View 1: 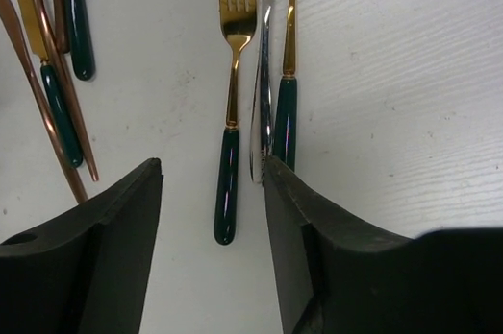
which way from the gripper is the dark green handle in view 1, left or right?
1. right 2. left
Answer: 2
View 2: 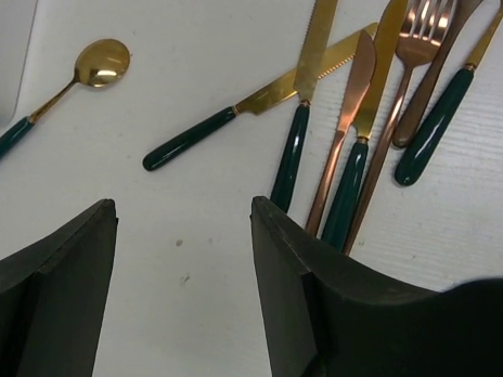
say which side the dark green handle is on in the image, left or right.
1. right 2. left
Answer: 1
